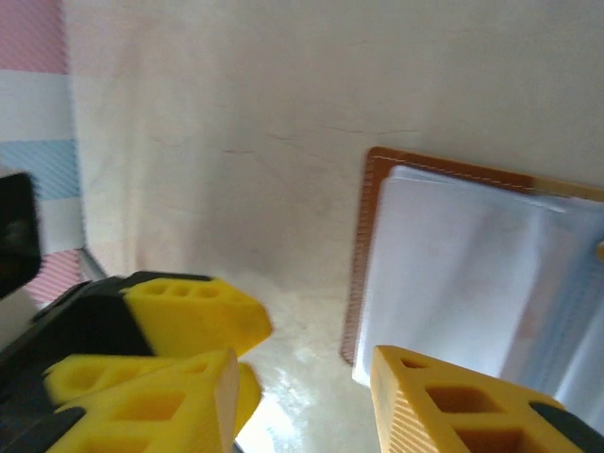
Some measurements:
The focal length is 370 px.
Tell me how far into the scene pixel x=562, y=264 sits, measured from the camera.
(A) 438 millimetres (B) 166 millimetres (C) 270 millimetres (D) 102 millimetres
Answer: D
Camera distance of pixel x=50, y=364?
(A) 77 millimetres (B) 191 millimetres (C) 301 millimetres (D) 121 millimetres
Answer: D
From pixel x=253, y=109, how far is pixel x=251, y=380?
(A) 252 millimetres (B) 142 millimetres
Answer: B
